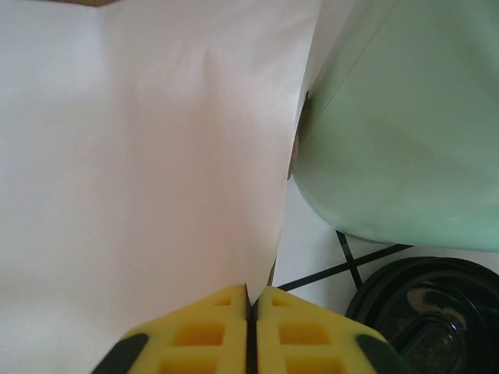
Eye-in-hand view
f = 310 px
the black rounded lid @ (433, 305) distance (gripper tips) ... 107 millimeters
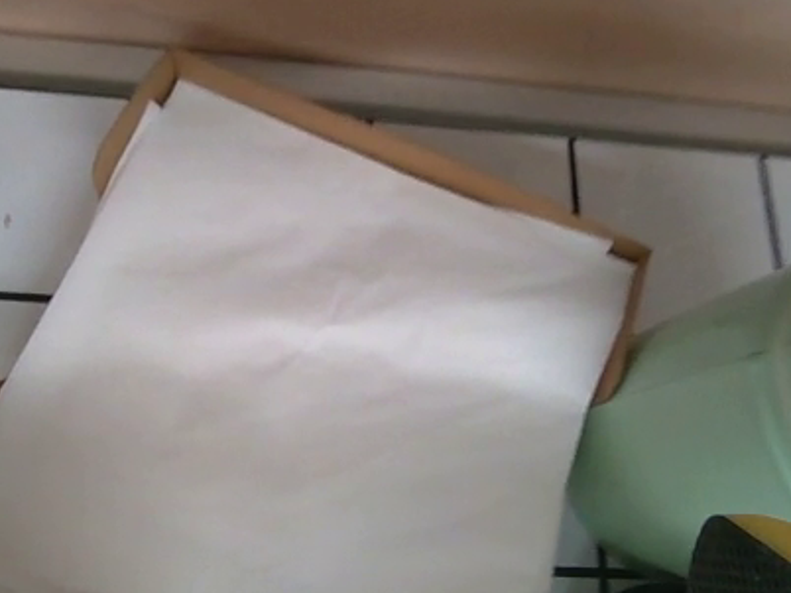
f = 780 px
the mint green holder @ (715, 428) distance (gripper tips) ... 173 millimeters
